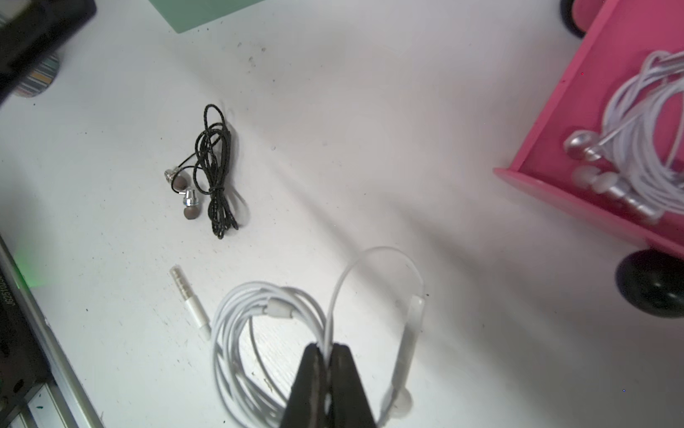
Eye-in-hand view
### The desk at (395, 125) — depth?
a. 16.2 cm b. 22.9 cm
b.

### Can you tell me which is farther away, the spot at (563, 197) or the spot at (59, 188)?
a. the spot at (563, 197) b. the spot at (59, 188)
b.

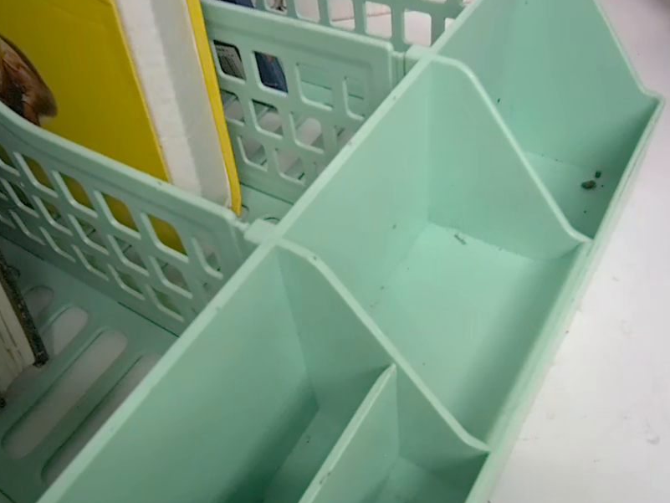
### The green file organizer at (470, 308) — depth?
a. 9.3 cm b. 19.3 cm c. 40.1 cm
b.

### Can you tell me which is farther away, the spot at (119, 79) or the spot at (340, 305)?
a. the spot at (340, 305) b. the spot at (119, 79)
b.

